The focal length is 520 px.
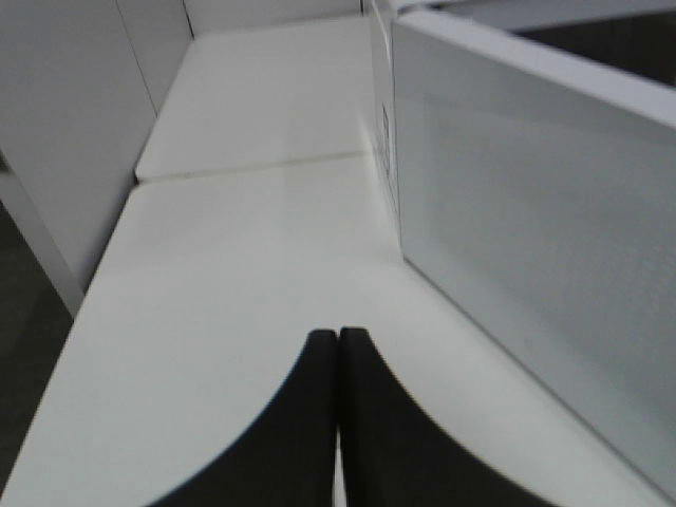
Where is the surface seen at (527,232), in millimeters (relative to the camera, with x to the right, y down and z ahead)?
(139, 2, 378)

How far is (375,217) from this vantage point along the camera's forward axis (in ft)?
2.126

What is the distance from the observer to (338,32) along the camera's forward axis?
1.192 metres

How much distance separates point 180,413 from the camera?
46.2 cm

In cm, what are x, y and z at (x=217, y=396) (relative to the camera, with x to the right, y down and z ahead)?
(-10.7, 14.9, 47.1)

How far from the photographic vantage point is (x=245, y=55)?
1.147m

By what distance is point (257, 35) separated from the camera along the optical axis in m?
1.239

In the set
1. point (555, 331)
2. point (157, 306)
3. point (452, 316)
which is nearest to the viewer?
point (555, 331)

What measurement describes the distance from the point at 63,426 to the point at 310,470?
487mm

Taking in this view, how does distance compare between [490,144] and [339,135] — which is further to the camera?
[339,135]

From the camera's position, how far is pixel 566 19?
45.3 centimetres

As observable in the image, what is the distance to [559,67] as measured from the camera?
31.6 centimetres

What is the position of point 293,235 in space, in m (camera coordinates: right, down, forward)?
(-0.053, 0.005, 0.639)

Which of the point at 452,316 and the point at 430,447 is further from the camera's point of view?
the point at 452,316

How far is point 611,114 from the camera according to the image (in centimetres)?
28.2

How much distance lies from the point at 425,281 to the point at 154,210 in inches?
15.25

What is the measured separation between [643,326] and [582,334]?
54mm

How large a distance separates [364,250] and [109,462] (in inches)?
12.74

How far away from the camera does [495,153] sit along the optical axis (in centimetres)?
37.8

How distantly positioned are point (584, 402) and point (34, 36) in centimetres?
65.8

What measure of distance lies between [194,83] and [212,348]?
691 millimetres

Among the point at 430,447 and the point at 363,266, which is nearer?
the point at 430,447

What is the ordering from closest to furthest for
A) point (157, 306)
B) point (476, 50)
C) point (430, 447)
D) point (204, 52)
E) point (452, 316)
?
point (430, 447) < point (476, 50) < point (452, 316) < point (157, 306) < point (204, 52)
